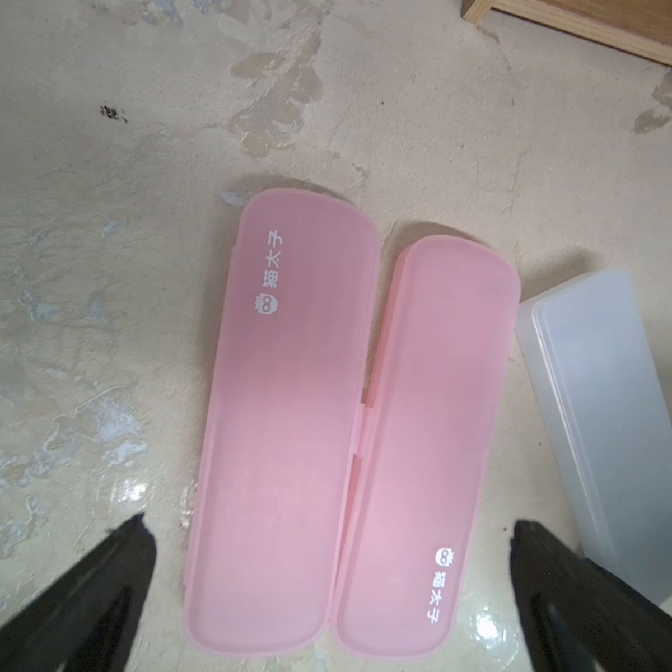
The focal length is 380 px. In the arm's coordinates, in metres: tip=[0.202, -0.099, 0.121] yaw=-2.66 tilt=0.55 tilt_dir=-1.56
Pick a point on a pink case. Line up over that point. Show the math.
Pink case: pixel (291, 423)
Spot straight below the gripper: (288, 441)
Gap right in the image ≈ 0.002 m
Gap up in the image ≈ 0.008 m
Image right, in the arm's axes = (cos(yaw), sin(yaw)) = (cos(-2.66), sin(-2.66)) = (-0.886, -0.463)
Image up, in the arm's axes = (-sin(yaw), cos(yaw)) = (0.463, -0.886)
Move = gap right × image right + gap up × image up = 0.002 × (-0.886, -0.463) + 0.008 × (0.463, -0.886) = (0.002, -0.008) m
Target = tip + move = (0.202, -0.099) + (0.002, -0.008) = (0.204, -0.107) m
Distance to move = √(0.002² + (-0.008)²) = 0.008 m
Already lined up (within 0.02 m)? 0.008 < 0.02, so yes
